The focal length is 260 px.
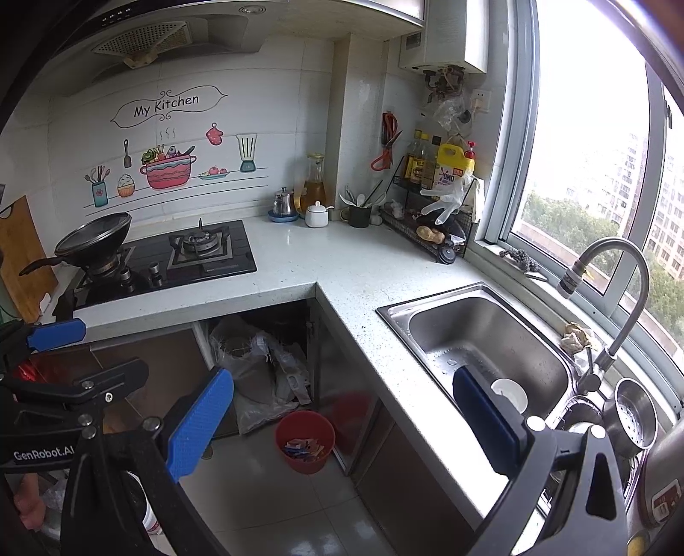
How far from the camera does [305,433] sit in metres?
0.908

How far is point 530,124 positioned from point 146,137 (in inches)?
48.67

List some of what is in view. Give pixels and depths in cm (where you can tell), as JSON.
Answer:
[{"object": "faucet", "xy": [644, 291]}, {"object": "red trash bin", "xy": [305, 441], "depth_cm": 91.4}, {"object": "sink", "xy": [483, 338], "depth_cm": 64.4}]

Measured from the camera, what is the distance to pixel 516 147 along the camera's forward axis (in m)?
0.558

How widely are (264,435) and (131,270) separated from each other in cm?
84.2

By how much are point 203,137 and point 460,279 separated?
3.197 ft

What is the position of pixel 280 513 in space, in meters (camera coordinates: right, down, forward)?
(-0.236, 0.828, 0.700)

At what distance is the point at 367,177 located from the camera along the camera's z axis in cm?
92.1

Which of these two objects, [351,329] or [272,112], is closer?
[351,329]

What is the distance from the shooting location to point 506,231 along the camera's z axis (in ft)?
2.304

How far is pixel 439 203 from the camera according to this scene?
0.695 metres

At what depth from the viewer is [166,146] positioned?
0.644 metres

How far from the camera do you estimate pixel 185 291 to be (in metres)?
0.534

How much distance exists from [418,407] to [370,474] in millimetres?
414

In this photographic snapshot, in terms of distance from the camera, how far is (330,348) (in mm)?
650

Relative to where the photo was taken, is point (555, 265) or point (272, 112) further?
point (272, 112)

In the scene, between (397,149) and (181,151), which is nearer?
(181,151)

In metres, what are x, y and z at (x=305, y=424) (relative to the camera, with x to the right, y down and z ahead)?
(-0.142, 0.486, 0.876)
